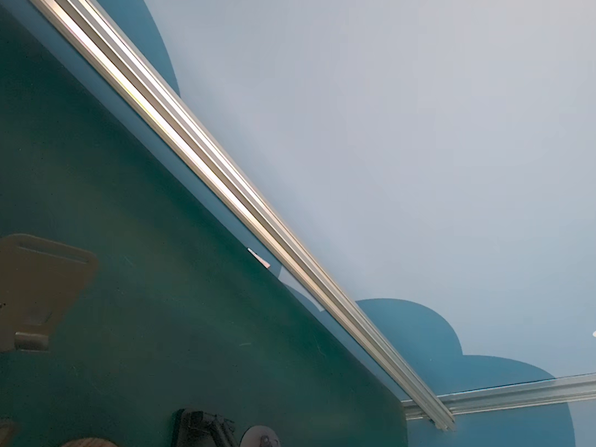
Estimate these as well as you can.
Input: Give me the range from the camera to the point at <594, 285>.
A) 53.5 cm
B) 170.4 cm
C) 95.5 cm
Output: A
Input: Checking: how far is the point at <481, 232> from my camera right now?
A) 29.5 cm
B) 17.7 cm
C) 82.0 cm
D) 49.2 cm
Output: D
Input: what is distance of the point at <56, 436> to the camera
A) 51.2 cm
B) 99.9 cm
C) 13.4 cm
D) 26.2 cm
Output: D
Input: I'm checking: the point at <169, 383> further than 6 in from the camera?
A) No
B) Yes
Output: B
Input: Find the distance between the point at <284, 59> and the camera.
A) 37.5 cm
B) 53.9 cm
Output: A
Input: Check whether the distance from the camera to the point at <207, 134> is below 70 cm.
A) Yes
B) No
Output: A
